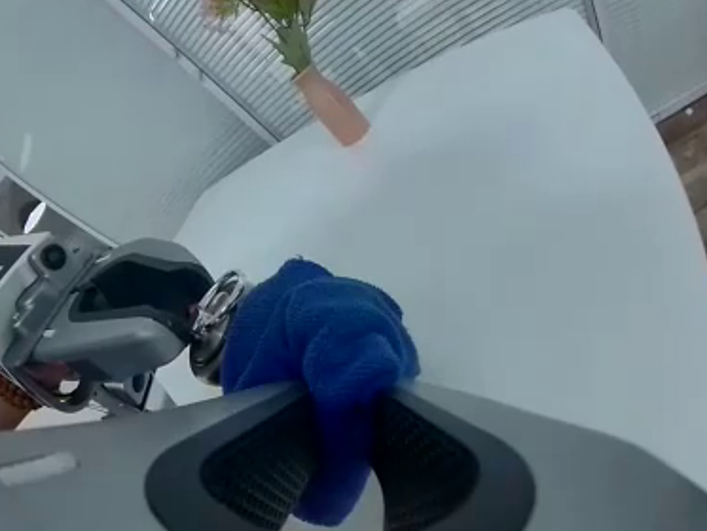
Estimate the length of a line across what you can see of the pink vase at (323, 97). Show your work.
Real size ≈ 12.6 cm
Endpoints: (300, 72), (361, 138)
Size in the image = √((361 - 300)² + (138 - 72)²) = 90 px
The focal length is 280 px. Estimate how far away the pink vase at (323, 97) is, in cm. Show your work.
Depth = focal length × real size / size in the image = 280 × 12.6 / 90 = 39.2 cm
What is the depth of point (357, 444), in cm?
9.4
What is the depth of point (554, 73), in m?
0.238
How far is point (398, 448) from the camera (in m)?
0.081
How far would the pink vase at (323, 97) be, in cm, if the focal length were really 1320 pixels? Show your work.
Depth = focal length × real size / size in the image = 1320 × 12.6 / 90 = 184.8 cm
